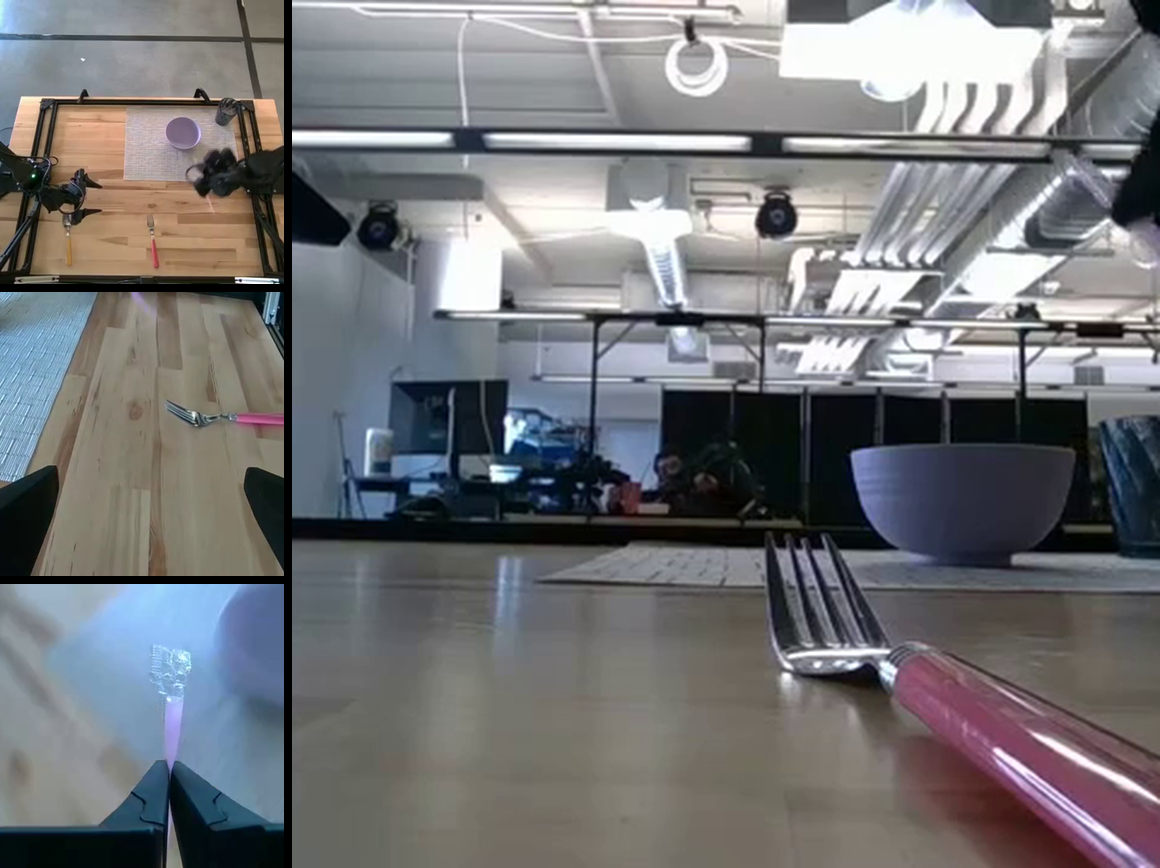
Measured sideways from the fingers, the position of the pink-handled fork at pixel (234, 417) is 4.8 inches to the right.
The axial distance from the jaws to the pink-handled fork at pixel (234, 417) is 9.1 inches.
